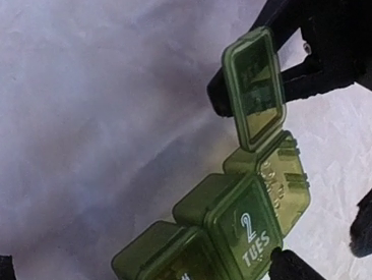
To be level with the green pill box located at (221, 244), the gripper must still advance 1.3 centimeters.
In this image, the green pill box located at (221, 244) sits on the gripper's right.
